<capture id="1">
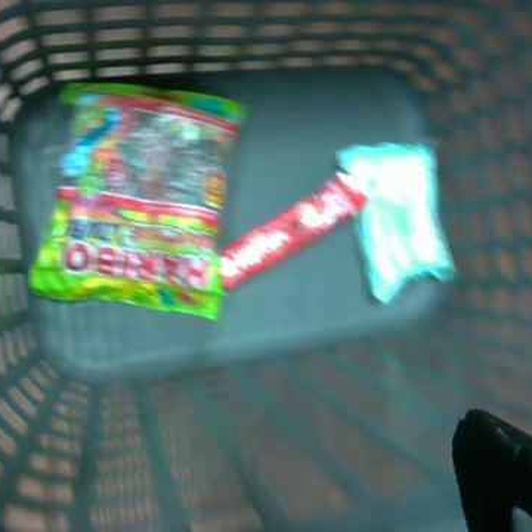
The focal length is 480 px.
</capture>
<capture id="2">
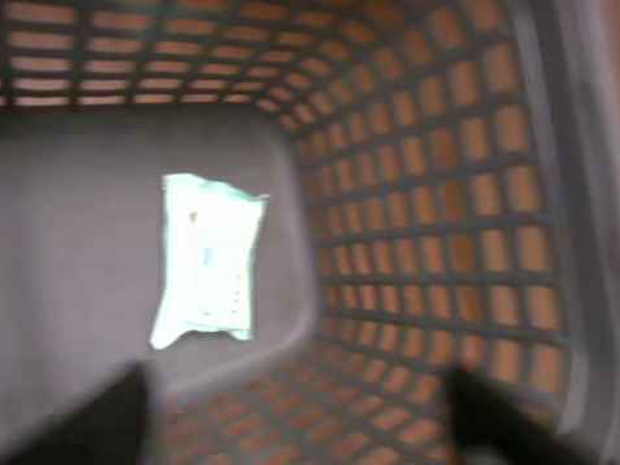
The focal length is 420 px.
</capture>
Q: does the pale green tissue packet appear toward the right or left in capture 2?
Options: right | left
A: left
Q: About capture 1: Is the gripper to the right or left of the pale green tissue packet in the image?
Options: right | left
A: left
